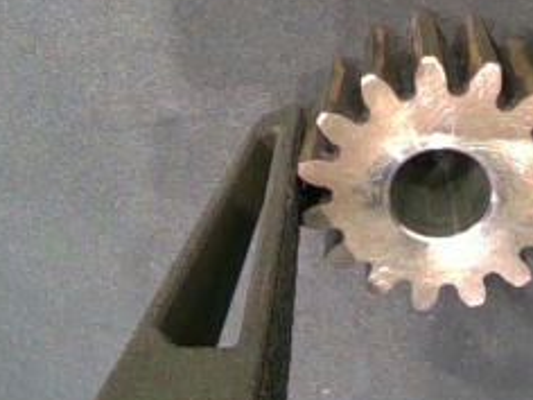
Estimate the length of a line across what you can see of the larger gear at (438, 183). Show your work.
Actual size ≈ 3.8 cm
Endpoints: (402, 280), (492, 43)
Size in the image = √((492 − 402)² + (280 − 43)²) = 254 px
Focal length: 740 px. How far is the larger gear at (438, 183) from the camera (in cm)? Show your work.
Distance = focal length × actual size ÷ size in the image = 740 × 3.8 ÷ 254 = 11.1 cm
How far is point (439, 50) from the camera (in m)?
0.103
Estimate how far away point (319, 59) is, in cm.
12.7
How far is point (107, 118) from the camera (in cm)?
13.2
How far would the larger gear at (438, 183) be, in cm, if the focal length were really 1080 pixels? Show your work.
Distance = focal length × actual size ÷ size in the image = 1080 × 3.8 ÷ 254 = 16.2 cm
